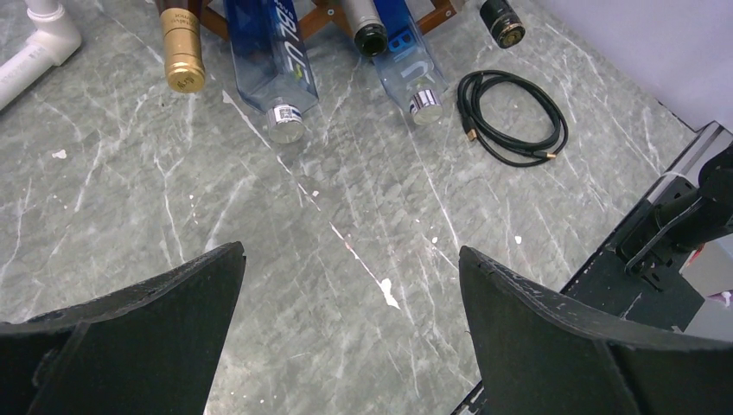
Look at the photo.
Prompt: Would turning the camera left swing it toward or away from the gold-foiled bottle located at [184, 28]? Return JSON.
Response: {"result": "toward"}

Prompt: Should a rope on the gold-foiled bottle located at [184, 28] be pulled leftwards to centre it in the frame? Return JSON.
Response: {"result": "no"}

